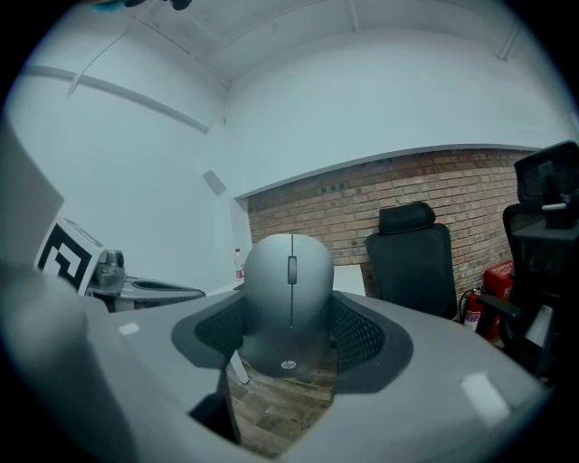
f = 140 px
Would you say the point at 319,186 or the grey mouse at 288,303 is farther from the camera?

The point at 319,186.

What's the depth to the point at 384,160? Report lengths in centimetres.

76.7 cm.

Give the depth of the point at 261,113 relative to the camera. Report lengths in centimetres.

102.7 cm.

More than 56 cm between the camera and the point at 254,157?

Yes.

